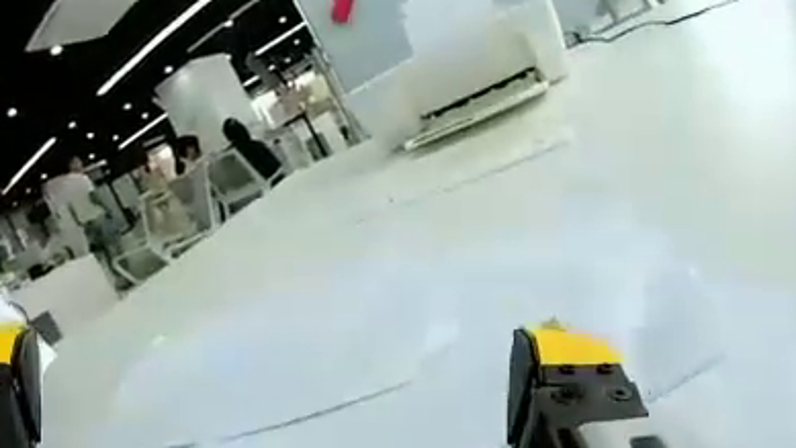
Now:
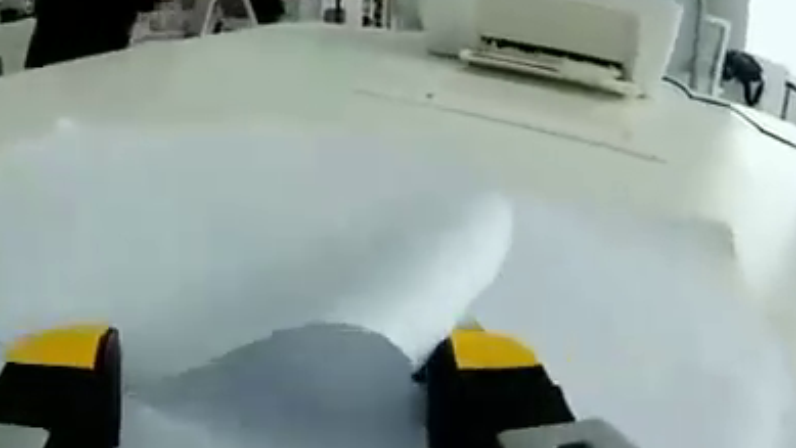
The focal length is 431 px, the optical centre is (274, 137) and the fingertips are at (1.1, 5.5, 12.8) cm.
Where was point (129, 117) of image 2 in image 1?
[205, 314]
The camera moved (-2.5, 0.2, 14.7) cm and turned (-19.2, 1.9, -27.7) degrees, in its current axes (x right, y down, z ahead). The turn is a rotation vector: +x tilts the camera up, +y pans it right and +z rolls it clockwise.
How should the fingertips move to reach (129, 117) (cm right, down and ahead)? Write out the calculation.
Same point in image 1: (205, 314)
Lens distortion: too large to triangulate
Depth ≈ 33.4 cm
Right of the camera ≈ -11.6 cm
Down from the camera ≈ -1.6 cm
Offset = (right, down, depth) − fingertips = (-11.6, -1.6, 33.4) − (1.1, 5.5, 12.8) = (-12.7, -7.1, 20.6) cm
Is that point where the fingertips would close? no
